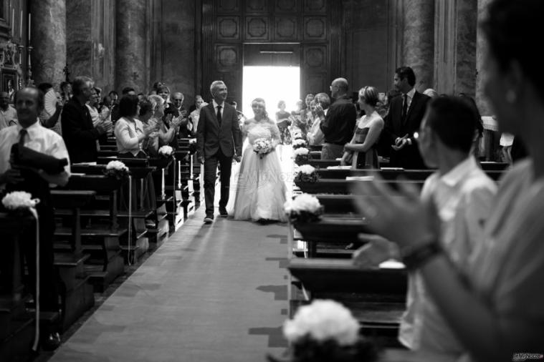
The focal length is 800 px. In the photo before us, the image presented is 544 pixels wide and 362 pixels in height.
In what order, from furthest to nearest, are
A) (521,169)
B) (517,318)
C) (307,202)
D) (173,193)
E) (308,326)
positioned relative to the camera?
(173,193), (307,202), (308,326), (521,169), (517,318)

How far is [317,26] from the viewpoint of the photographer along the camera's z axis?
2689 centimetres

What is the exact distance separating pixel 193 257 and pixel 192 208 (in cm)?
418

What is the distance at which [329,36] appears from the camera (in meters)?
26.8

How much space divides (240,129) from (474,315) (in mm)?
11005

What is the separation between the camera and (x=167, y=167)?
1169 centimetres

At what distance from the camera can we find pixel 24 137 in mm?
5359

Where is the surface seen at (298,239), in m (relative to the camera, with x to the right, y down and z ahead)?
(0.22, 0.48, 6.59)

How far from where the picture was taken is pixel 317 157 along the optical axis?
12.6m

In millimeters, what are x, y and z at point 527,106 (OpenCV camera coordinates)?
(463, -135, 1457)

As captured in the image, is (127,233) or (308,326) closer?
(308,326)

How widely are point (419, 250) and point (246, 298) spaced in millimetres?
5625

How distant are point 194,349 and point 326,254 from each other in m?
1.76

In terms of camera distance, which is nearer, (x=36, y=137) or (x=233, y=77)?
(x=36, y=137)

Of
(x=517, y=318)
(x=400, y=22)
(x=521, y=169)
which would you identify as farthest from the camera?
(x=400, y=22)

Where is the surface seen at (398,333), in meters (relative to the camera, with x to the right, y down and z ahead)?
(0.67, 0.81, 4.29)

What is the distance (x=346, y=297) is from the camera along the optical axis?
5.00 metres

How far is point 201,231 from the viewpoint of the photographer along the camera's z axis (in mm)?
10945

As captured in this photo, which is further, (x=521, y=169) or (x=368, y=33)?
(x=368, y=33)

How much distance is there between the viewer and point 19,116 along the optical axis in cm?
538

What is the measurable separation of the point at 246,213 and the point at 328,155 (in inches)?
68.9

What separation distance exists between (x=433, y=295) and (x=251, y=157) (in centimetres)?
1077

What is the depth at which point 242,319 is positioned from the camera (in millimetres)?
6344
